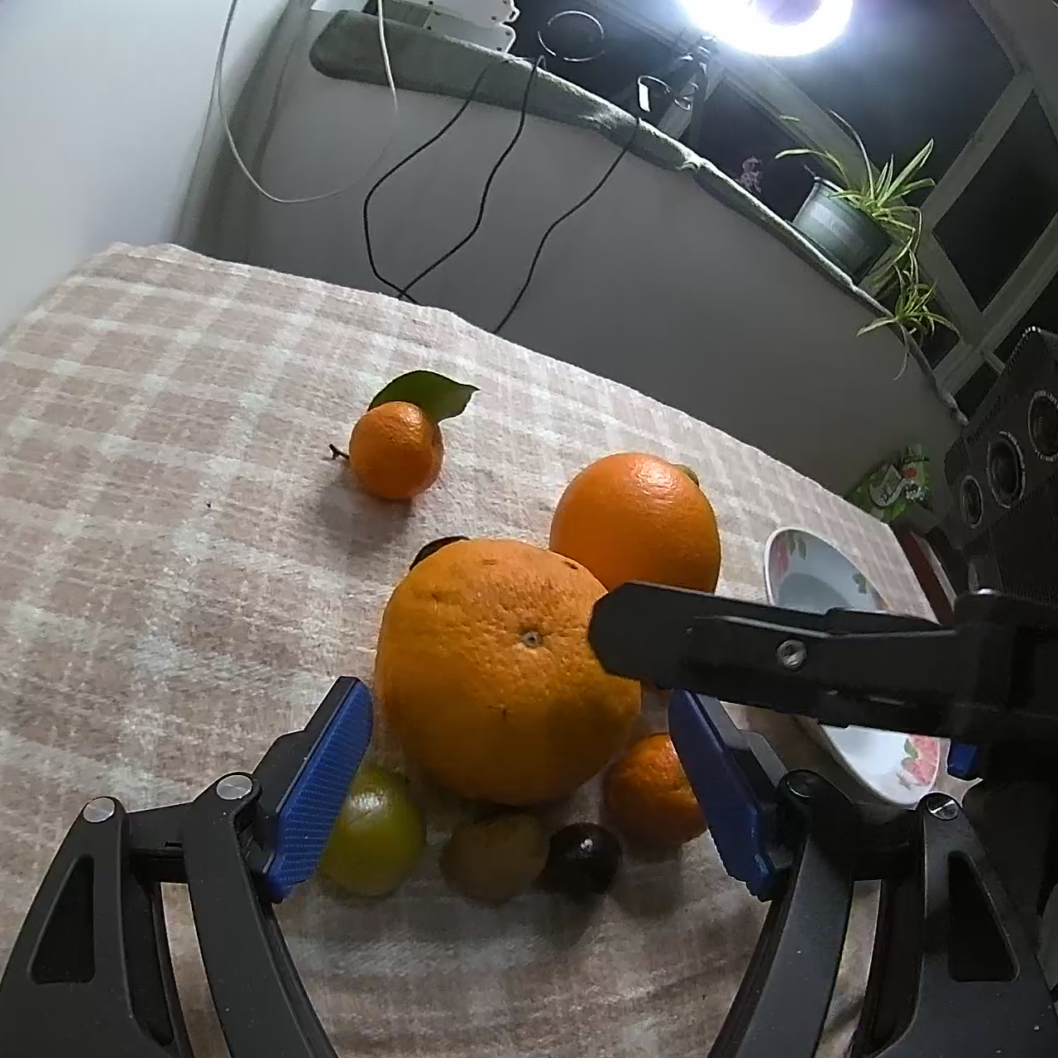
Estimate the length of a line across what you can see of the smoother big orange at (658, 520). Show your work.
Actual size ≈ 6.1 cm
Opposite edges: (552, 519), (717, 522)
Apparent size = √((717 - 552)² + (522 - 519)²) = 165 px
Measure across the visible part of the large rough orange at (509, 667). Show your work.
Actual size ≈ 6.9 cm
Opposite edges: (492, 804), (526, 543)
Apparent size = √((526 - 492)² + (804 - 543)²) = 263 px
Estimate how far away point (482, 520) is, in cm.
21.0
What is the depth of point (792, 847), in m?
0.06
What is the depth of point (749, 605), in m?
0.09
